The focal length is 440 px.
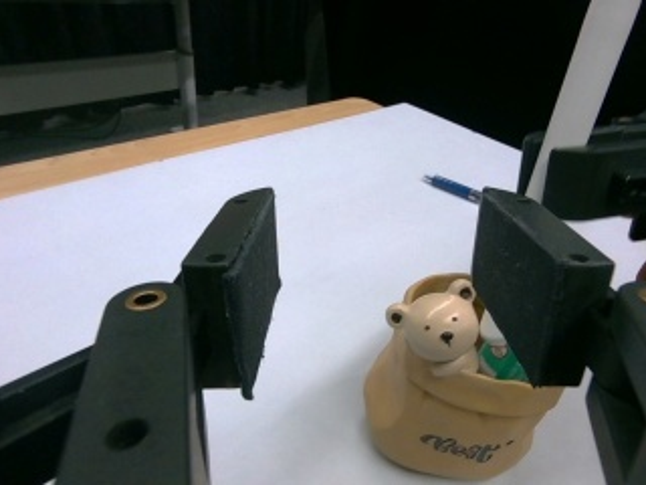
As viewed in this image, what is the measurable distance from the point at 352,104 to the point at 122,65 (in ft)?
4.343

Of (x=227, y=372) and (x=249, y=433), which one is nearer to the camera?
(x=227, y=372)

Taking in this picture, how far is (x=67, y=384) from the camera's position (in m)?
0.074

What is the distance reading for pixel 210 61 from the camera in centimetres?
235.3

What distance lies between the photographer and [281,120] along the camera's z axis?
617 mm

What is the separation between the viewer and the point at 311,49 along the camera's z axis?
1.557 m

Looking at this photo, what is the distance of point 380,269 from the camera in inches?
13.40

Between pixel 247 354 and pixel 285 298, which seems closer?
pixel 247 354

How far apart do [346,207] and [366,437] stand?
0.754 ft

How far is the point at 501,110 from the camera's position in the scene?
3.286ft

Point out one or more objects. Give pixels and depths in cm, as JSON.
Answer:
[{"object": "bear pouch", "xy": [455, 403], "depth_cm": 17.6}]

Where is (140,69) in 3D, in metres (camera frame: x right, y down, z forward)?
(-0.701, -0.665, 1.722)

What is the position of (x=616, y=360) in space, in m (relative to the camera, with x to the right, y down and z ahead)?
(0.049, 0.020, 0.070)

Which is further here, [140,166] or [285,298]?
[140,166]

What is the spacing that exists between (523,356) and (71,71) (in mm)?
1852

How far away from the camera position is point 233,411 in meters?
0.234

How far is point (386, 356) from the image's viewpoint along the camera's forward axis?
21.9cm

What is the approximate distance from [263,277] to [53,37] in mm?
2169
